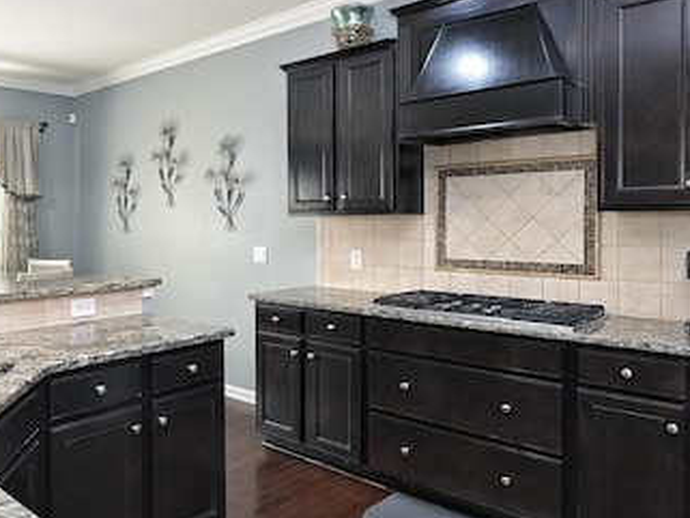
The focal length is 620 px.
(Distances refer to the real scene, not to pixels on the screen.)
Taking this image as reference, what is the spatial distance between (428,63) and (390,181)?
25.5 inches

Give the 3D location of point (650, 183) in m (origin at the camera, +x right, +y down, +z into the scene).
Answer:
(1.18, -0.31, 2.82)

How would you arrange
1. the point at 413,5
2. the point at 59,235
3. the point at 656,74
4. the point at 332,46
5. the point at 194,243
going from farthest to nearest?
the point at 59,235 > the point at 194,243 > the point at 332,46 > the point at 413,5 > the point at 656,74

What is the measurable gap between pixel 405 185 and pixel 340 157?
0.40 meters

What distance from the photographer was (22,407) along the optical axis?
1.77m

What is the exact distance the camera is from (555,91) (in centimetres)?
290

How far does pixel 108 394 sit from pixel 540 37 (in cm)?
237

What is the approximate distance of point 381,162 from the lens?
354cm

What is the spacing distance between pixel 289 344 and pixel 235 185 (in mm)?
1586

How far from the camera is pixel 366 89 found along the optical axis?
3547 millimetres

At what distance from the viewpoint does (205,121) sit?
4.84 m

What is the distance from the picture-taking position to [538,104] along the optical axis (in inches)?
116

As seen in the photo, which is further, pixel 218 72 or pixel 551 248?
pixel 218 72

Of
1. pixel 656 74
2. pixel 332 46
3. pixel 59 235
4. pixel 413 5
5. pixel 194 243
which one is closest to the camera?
pixel 656 74

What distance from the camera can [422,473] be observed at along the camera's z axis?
3.18 meters

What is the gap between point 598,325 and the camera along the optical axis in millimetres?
2942

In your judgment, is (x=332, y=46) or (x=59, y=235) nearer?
(x=332, y=46)

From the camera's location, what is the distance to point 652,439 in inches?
104

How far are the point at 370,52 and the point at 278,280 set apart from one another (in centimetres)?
175

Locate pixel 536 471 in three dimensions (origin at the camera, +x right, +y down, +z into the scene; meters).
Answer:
(0.76, 0.88, 2.89)

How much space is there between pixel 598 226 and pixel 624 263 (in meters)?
0.20

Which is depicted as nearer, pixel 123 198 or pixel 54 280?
pixel 54 280

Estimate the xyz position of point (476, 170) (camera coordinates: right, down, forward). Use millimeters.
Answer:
(674, -489, 3601)
